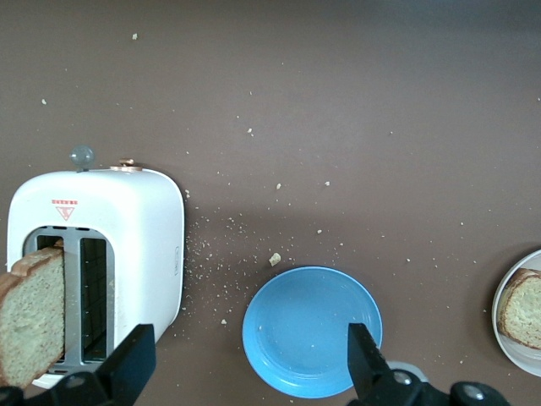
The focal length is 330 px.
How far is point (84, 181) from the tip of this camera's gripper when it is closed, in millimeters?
234

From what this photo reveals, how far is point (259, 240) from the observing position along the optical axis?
46.9cm

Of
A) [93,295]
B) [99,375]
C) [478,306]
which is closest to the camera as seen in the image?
[99,375]

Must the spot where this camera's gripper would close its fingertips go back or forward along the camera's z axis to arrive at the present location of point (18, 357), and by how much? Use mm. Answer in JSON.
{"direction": "forward", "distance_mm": 100}

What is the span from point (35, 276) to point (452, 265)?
0.503 m

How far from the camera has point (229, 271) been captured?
1.557 feet

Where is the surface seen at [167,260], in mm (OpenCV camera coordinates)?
(-128, 65, 396)

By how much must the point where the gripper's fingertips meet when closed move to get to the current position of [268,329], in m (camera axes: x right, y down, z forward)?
(0.003, 0.118, 0.315)

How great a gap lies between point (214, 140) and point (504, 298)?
45.9 centimetres

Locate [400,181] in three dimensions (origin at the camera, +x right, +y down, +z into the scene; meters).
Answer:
(0.178, -0.035, 0.457)

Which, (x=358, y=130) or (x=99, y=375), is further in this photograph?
(x=358, y=130)

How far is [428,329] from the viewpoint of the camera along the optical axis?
483mm

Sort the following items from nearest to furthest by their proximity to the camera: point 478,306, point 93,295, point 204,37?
point 93,295
point 204,37
point 478,306

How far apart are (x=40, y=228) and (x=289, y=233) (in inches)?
11.49

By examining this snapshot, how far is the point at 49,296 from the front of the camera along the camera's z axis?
0.971 ft

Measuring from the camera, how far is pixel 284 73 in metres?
0.441

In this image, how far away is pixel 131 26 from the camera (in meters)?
0.434

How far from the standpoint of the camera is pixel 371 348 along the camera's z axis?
12.3 centimetres

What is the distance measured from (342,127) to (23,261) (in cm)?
38.7

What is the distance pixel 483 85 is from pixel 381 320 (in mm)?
353

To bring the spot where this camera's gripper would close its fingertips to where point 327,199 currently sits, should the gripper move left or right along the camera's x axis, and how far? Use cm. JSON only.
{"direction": "right", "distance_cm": 8.6}

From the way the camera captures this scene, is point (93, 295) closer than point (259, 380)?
Yes

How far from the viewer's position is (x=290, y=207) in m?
0.463

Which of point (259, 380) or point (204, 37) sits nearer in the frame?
point (204, 37)

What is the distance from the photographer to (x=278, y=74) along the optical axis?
1.448 ft

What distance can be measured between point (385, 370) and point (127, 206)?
270mm

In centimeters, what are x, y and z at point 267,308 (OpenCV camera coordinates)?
(-0.9, 14.6, 47.1)
